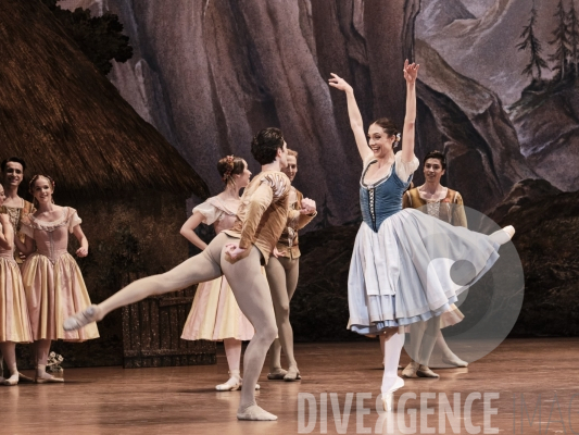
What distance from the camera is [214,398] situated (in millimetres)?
12838

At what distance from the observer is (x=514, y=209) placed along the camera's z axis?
96.8 ft

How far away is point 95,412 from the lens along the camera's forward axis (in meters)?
11.5

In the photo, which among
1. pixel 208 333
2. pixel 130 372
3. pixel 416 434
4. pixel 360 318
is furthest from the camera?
pixel 130 372

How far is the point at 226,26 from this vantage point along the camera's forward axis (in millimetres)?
30940

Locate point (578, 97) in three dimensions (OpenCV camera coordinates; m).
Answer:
(4.25, -1.77, 29.79)

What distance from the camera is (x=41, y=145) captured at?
62.8 ft

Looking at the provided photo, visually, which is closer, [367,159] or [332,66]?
[367,159]

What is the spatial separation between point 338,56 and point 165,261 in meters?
10.9

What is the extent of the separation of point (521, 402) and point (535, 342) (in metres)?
13.4

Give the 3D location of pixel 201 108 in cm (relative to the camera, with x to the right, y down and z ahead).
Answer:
(-135, -167, 3105)

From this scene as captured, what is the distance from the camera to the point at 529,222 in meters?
28.9

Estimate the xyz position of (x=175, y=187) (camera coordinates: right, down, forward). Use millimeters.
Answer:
(-1157, -303, 20536)

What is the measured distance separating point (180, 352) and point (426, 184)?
4043mm

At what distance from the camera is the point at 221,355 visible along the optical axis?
77.2 feet

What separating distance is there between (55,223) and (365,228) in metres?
5.16

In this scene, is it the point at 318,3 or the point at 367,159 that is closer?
the point at 367,159

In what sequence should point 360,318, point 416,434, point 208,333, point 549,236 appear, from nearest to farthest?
point 416,434 → point 360,318 → point 208,333 → point 549,236

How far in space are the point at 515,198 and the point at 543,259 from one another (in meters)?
1.80

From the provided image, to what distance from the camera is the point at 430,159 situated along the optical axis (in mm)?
16784

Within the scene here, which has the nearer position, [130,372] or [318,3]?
[130,372]

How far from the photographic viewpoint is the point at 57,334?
16439mm

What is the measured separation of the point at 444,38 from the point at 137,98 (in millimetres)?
4751
